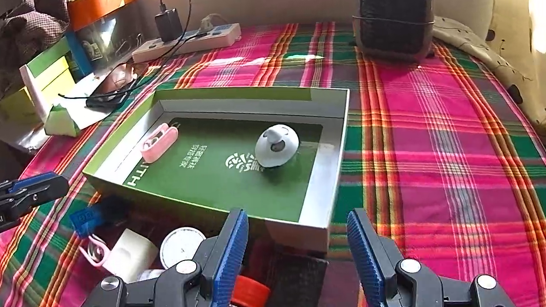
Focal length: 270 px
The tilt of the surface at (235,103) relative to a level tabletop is 84°.
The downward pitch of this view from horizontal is 43°.
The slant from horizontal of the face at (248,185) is 1°.
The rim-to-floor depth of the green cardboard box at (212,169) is 0.03 metres.
